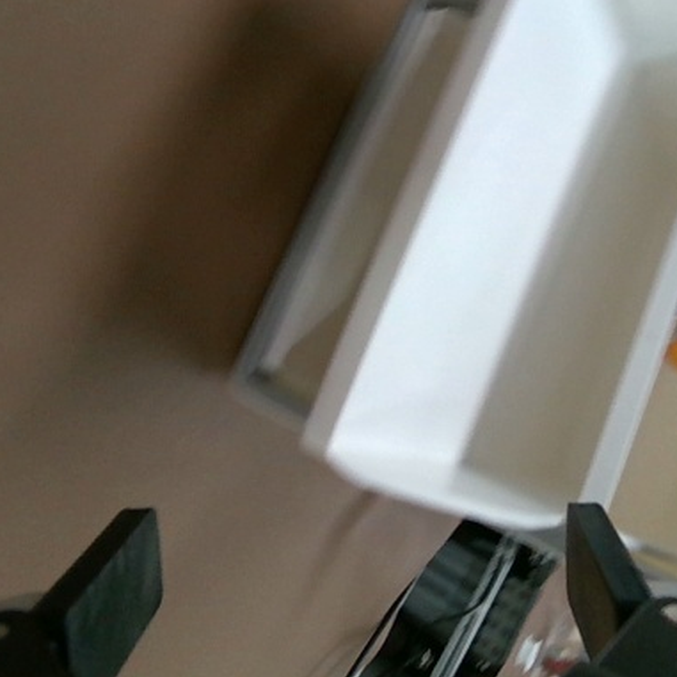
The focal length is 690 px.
Gripper-to-tray seen at <549, 286> alignment offset, please. Give it in inches. Digits only. Count left and down as positive.
(-3.2, -1.2)

By how much should the gripper move forward to bring its tips level with the tray seen at <549, 286>? Give it in inches. Digits only.
7.7

